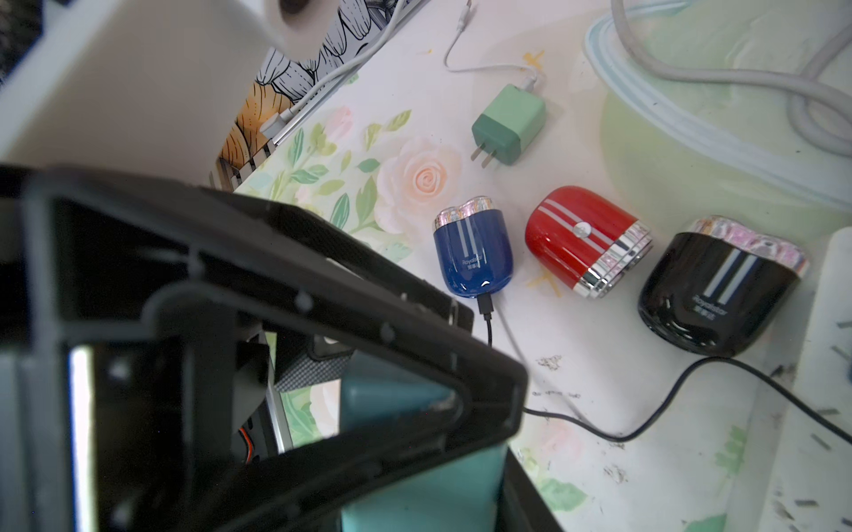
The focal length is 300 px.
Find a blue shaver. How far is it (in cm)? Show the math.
Position in the image: (472, 257)
Opposite edges: (462, 204), (485, 293)
Size in pixels = √((485 - 462)² + (293 - 204)²) = 92 px
Physical size ≈ 6.4 cm
Depth = focal length · physical size / size in pixels = 300 · 6.4 / 92 = 20.9 cm
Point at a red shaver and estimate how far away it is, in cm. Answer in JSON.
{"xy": [580, 239], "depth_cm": 19.1}
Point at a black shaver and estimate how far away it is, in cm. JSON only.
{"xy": [719, 294], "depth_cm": 15.8}
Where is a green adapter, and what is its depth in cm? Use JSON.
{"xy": [506, 124], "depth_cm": 23.5}
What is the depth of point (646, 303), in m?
0.177
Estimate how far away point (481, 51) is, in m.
0.288
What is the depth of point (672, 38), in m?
0.223
